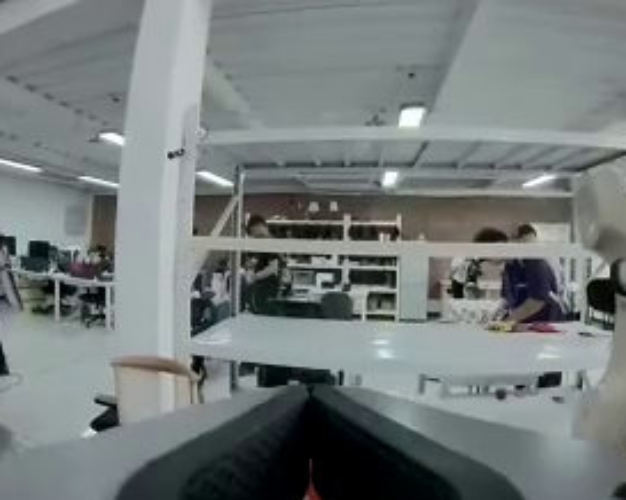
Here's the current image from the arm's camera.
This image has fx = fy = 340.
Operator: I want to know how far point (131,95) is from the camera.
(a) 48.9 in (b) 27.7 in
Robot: (a)
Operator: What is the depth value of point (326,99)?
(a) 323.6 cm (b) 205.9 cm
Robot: (a)
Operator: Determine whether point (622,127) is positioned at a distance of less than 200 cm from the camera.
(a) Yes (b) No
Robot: (b)
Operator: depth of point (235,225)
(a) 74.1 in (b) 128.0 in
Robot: (a)
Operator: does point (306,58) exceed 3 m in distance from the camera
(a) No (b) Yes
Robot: (a)
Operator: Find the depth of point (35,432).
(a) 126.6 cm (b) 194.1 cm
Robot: (b)
